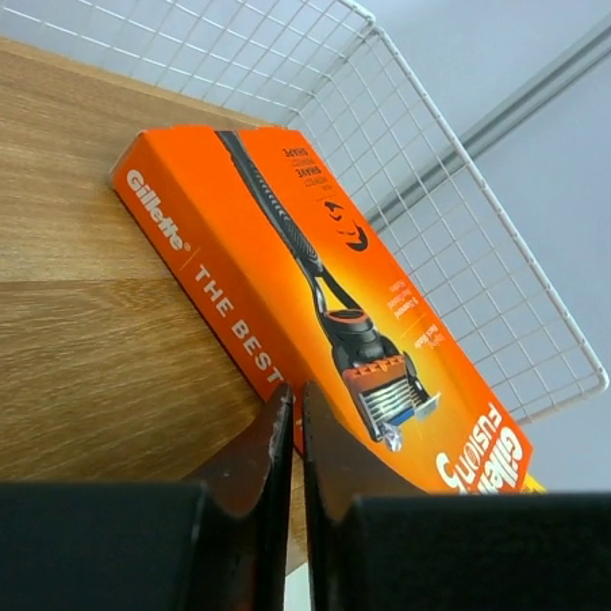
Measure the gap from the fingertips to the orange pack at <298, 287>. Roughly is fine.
40 millimetres

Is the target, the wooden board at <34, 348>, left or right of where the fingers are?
left

